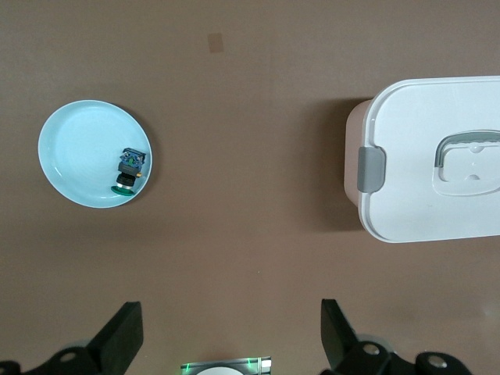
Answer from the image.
How far does the arm still need to advance before the fingertips are even with the box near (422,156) in centimetres?
=> Still 26.7 cm.
How far apart sideways are the gripper tips and the box, and in what direction in centimetres?
=> Just about 24.8 cm to the right.
